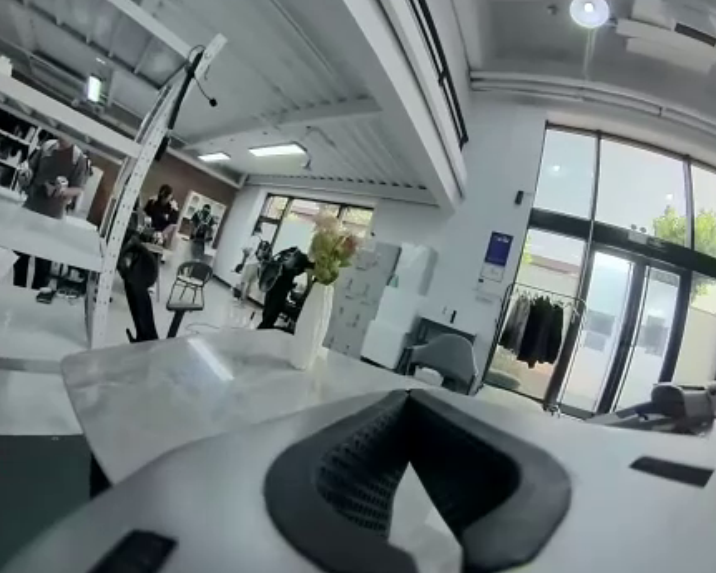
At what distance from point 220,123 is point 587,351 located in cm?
643.1

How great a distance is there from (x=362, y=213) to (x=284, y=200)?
1.975 m

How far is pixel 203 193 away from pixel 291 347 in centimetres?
618.6

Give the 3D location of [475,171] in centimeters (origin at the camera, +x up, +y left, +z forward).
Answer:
(175.1, -174.6, 330.1)

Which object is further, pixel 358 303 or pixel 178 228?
pixel 178 228

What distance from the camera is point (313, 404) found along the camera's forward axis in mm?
468

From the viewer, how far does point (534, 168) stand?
2.865 meters

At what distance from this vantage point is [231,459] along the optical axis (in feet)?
0.880

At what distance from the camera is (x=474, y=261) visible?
316.0 centimetres

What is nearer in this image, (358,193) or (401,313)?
(401,313)

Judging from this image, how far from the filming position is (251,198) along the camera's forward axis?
5.544 metres

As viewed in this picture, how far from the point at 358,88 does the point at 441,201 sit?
1.842 m

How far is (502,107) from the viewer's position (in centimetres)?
317.0

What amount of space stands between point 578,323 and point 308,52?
4328 millimetres

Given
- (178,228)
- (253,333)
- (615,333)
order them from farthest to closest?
(178,228)
(615,333)
(253,333)

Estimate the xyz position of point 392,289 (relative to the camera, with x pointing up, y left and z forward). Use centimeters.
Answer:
(-4.5, -44.4, 321.0)

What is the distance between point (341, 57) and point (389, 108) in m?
0.618

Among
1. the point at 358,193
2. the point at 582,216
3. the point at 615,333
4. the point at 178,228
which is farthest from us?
the point at 178,228

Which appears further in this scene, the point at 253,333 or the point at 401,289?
the point at 401,289

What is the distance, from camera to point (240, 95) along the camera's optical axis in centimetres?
257.8

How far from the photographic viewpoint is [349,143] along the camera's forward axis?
306.8cm

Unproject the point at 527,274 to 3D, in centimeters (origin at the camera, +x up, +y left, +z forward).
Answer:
(14.0, -232.3, 297.8)

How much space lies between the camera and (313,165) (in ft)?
13.750
